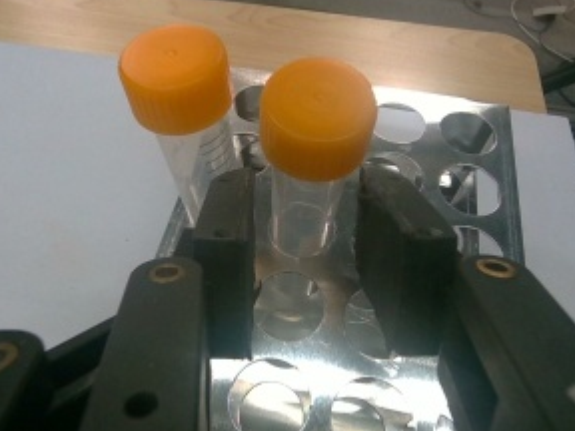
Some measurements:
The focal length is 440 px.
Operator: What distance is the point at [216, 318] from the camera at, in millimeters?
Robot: 76 mm.
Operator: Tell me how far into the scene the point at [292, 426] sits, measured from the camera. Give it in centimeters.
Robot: 9.8 cm.
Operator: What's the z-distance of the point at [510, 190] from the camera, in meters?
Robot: 0.136 m.
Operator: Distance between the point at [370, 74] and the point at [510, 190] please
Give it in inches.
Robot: 7.2 in.
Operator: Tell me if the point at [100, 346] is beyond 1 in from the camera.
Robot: Yes.
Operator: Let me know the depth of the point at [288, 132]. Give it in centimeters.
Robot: 7.3 cm.
